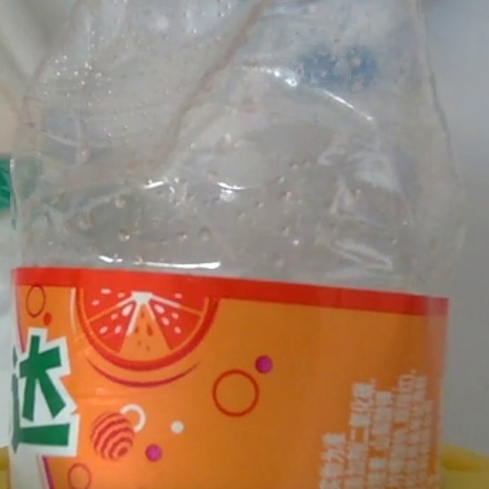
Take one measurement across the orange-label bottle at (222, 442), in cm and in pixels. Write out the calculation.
Real span ≈ 4.9 cm
Opposite edges: (11, 435), (436, 451)
Apparent span = √((436 − 11)² + (451 − 435)²) = 425 px
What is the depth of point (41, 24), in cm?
21.7
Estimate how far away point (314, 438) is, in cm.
5.6
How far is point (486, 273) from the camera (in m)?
0.163
